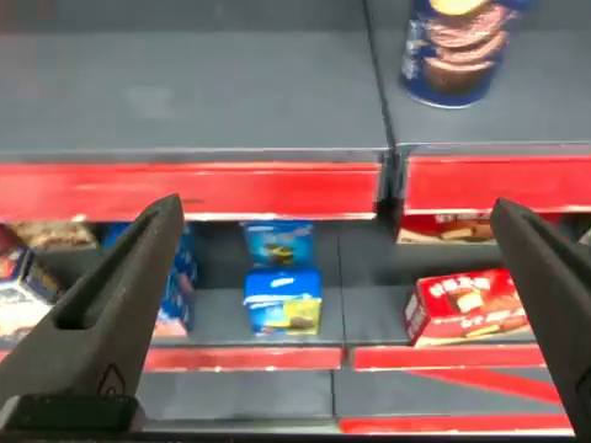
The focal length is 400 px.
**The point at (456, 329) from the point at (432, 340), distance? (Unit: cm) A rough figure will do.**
4 centimetres

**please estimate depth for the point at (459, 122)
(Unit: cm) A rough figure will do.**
29 centimetres

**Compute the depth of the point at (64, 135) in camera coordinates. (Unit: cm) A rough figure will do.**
28 centimetres

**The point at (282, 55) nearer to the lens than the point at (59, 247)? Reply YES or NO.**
YES

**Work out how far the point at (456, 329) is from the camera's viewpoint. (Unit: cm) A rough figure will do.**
53 centimetres

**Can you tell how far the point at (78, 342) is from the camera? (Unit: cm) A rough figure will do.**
8 centimetres

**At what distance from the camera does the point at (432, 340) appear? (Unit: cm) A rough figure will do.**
56 centimetres

